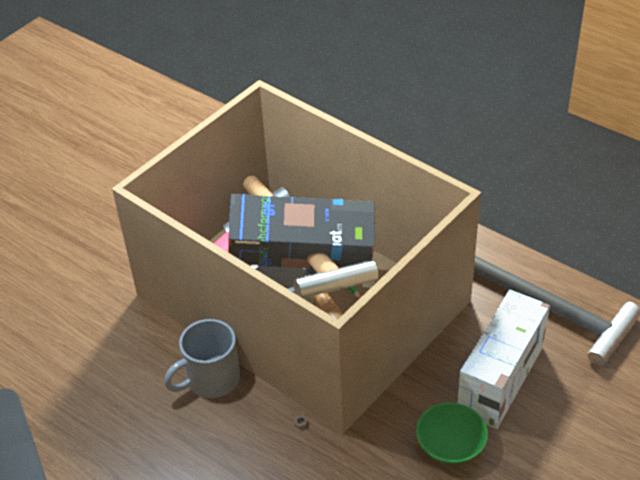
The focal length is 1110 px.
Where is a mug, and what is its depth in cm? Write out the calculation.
Location: (207, 347)
Opposite edges: (199, 395), (212, 319)
Apparent size = √((212 - 199)² + (395 - 319)²) = 77 px
Physical size ≈ 10.6 cm
Distance from the camera = focal length × physical size / apparent size = 1110 × 10.6 / 77 = 152.8 cm
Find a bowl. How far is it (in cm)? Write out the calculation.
Location: (451, 433)
Opposite edges: (416, 433), (487, 433)
Apparent size = 487 - 416 = 71 px
Physical size ≈ 9.3 cm
Distance from the camera = focal length × physical size / apparent size = 1110 × 9.3 / 71 = 145.4 cm
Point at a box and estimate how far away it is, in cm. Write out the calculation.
Location: (300, 230)
Opposite edges: (229, 228), (374, 236)
Apparent size = √((374 - 229)² + (236 - 228)²) = 145 px
Physical size ≈ 19.3 cm
Distance from the camera = focal length × physical size / apparent size = 1110 × 19.3 / 145 = 147.7 cm
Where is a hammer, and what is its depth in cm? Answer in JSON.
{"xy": [568, 310], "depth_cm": 159.6}
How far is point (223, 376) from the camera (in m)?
1.515
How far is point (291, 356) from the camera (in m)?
1.459
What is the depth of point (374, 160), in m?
1.587
